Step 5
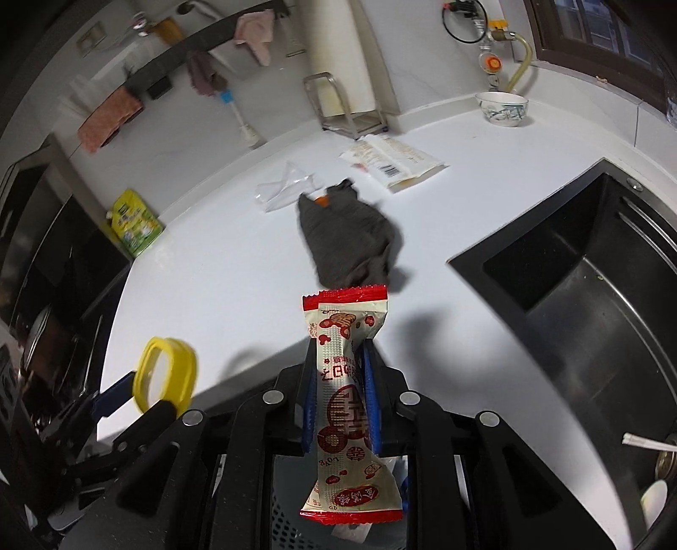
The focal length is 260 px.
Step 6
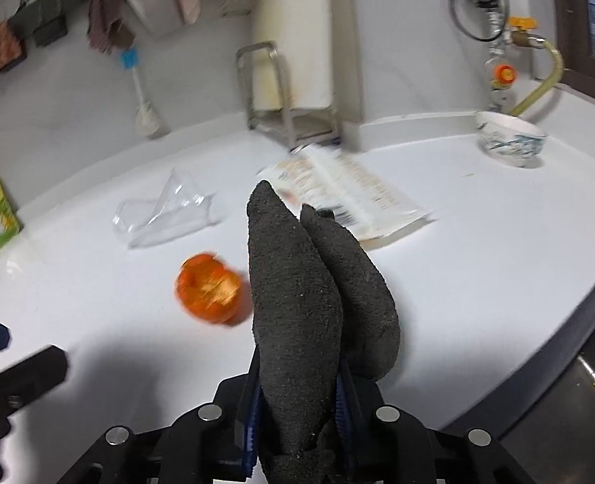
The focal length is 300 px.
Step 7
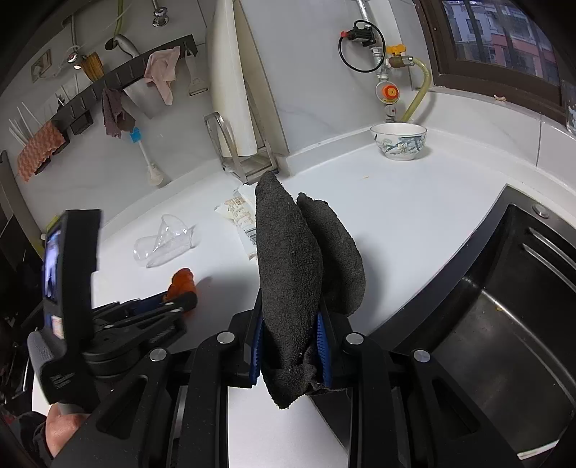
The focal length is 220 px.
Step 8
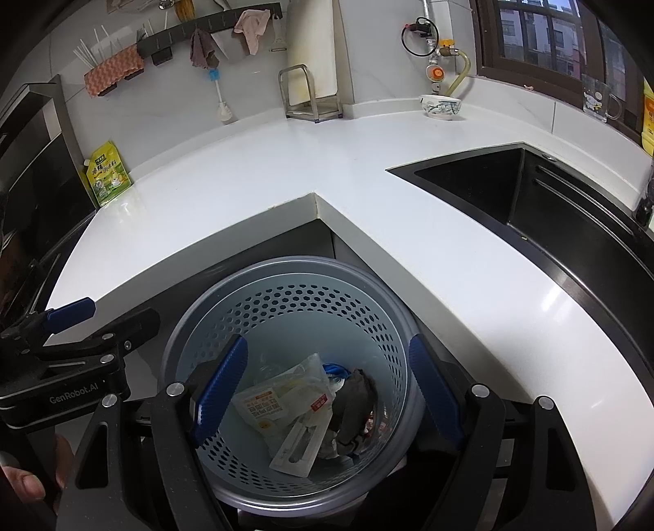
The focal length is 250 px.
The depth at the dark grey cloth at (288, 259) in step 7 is 10 centimeters.
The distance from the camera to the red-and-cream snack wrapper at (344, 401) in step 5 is 9 centimeters.
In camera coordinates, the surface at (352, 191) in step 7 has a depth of 32 centimeters.
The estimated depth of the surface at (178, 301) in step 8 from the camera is 27 centimeters.
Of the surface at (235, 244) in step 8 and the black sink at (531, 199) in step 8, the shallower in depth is the surface at (235, 244) in step 8.
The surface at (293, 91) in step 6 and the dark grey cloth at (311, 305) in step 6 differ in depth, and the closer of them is the dark grey cloth at (311, 305) in step 6.
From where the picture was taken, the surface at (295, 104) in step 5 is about 56 centimeters away.
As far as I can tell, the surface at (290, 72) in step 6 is 35 centimeters from the camera.
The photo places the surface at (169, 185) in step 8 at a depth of 41 centimeters.
